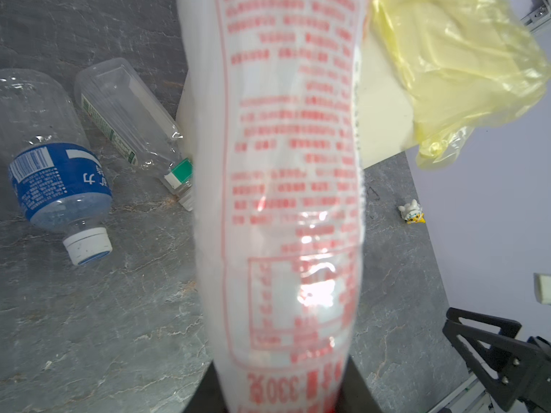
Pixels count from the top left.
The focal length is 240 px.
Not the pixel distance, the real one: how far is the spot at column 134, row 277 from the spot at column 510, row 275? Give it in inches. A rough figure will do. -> It comes to 30 in.
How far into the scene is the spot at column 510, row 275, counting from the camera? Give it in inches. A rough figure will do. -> Close to 22 in.
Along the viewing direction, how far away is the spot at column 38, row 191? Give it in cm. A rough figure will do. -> Roughly 19 cm.
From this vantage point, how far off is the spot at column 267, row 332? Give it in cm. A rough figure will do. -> 5 cm.
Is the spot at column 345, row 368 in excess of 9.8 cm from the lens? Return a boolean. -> False
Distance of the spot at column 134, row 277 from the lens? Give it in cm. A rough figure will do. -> Estimated at 26 cm.
